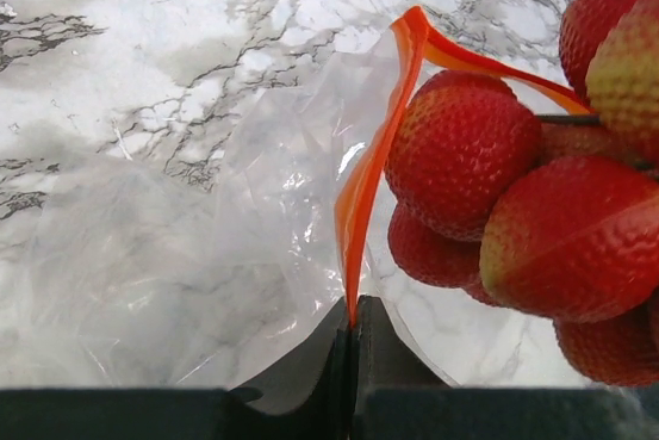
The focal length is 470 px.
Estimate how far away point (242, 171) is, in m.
0.262
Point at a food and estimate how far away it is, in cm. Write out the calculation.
Pixel: (580, 233)
Endpoints: (560, 320), (596, 157)
Apparent size = √((596 - 560)² + (320 - 157)²) = 167 px
Physical size ≈ 3.2 cm
Distance = focal length · physical size / apparent size = 470 · 3.2 / 167 = 9.0 cm
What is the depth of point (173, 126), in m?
0.244
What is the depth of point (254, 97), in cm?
27.6
